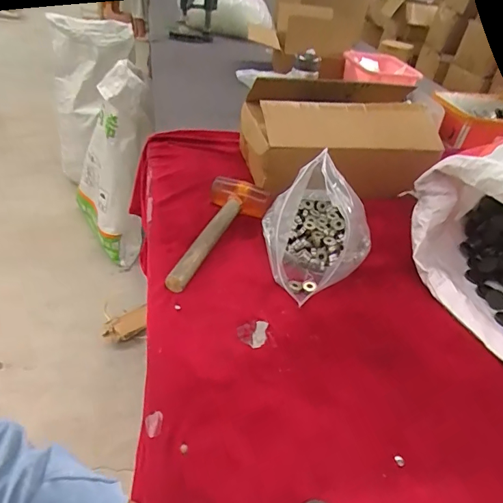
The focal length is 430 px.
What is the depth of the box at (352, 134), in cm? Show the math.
Edges: (239, 137), (444, 146)
Real size ≈ 41.6 cm
Apparent size = √((444 − 239)² + (146 − 137)²) = 205 px
Distance from the camera = focal length × real size ÷ apparent size = 430 × 41.6 ÷ 205 = 87.3 cm
